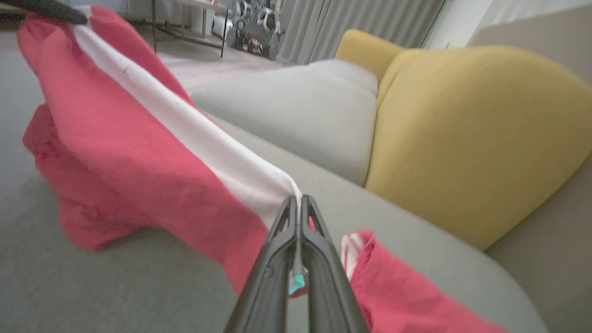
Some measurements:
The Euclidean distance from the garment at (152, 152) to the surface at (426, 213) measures 55.7cm.
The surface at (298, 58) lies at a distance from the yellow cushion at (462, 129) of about 360.1cm.
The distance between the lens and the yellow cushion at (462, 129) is 42.0cm.
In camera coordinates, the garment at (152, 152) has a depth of 11.9cm.
